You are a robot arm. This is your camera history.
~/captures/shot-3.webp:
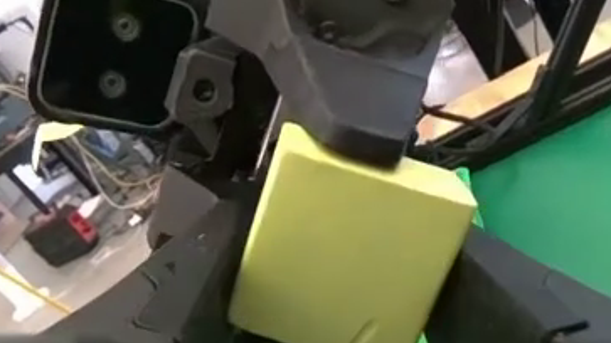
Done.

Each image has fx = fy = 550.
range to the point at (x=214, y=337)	7.8 centimeters
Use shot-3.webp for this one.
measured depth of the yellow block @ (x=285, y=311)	8.8 centimeters
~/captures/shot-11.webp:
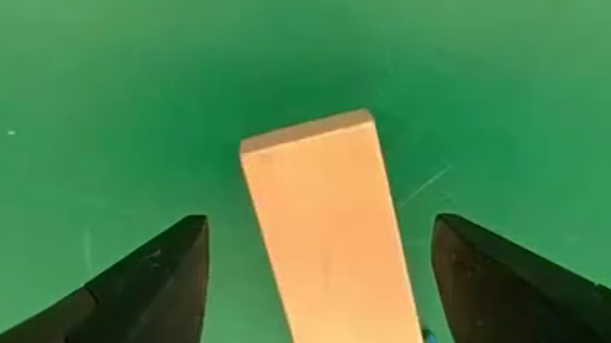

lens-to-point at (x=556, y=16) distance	13.2 centimeters
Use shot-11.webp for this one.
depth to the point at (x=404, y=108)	13.9 centimeters
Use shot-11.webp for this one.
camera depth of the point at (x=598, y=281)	15.9 centimeters
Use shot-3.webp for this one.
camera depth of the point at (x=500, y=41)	85.3 centimeters
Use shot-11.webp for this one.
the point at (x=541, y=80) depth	13.8 centimeters
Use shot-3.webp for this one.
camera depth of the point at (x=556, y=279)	7.5 centimeters
